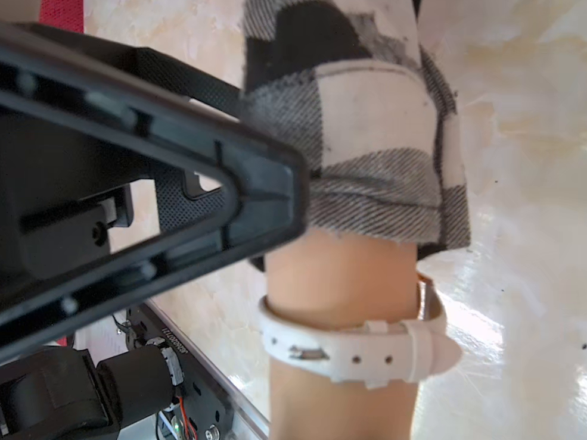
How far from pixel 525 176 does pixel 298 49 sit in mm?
125

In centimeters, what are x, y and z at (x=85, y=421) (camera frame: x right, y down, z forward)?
(-16.5, 15.1, 31.4)

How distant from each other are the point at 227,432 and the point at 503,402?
0.821 ft

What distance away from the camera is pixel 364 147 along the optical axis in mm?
81

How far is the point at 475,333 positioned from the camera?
0.183 meters

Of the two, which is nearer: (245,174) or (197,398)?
(245,174)

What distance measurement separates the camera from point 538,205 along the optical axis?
16.2 centimetres

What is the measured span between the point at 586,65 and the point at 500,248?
0.072 m

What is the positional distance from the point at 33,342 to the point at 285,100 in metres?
0.068

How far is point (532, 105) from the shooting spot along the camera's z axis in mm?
162

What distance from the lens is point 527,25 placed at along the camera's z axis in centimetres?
16.2

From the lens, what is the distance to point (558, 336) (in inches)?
6.25

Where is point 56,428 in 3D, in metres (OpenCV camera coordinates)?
(-0.177, 0.147, 0.297)

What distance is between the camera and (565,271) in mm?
156

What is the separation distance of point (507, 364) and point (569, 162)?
85mm

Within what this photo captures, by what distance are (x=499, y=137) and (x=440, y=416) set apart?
131 mm

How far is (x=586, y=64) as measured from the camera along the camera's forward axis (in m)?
0.149

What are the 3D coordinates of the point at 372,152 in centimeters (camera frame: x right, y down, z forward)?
(1.6, -1.2, 8.1)

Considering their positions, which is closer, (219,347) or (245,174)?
(245,174)

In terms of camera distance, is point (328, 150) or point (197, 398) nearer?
point (328, 150)

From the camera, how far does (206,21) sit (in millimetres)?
311
